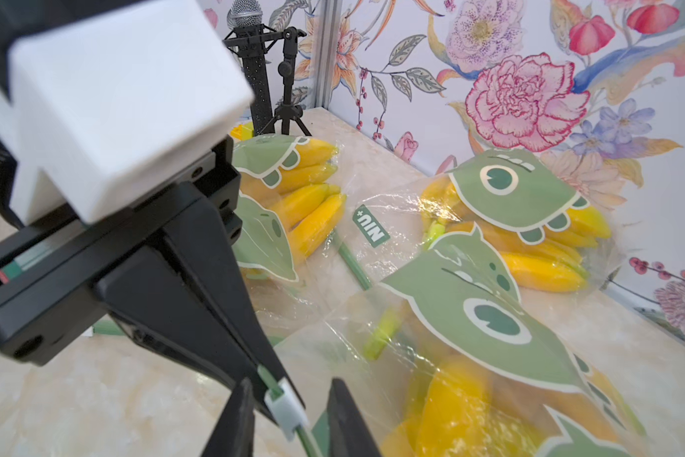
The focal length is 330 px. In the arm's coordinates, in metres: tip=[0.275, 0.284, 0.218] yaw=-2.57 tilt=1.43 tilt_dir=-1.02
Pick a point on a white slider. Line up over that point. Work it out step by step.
White slider: at (283, 409)
Spot straight below the gripper: (293, 429)
Gap right in the picture ≈ -0.003 m
Gap up in the picture ≈ 0.004 m
Picture right, in the arm's axes = (cos(yaw), sin(yaw)) = (cos(-2.57), sin(-2.57)) = (-0.841, -0.541)
Picture up, in the arm's axes = (-sin(yaw), cos(yaw)) = (0.541, -0.841)
Move = gap right × picture right + gap up × picture up = -0.003 × (-0.841, -0.541) + 0.004 × (0.541, -0.841) = (0.005, -0.002) m
Target = tip + move = (0.275, 0.284) + (0.005, -0.002) = (0.280, 0.282) m
Distance to move = √(0.005² + (-0.002)²) = 0.005 m
Lined up already (within 0.02 m)? 0.005 < 0.02, so yes
